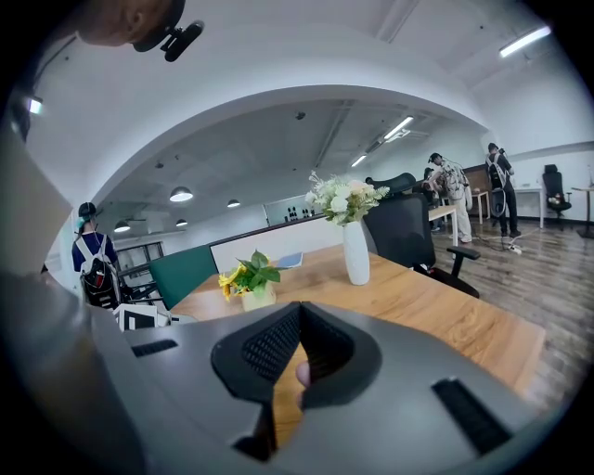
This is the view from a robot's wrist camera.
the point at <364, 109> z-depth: 2.6 meters
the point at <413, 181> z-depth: 0.8 meters
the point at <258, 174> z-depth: 5.3 meters
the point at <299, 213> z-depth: 6.0 meters
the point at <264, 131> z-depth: 3.1 meters
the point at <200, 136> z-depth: 2.4 meters
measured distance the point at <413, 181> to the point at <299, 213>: 5.3 meters
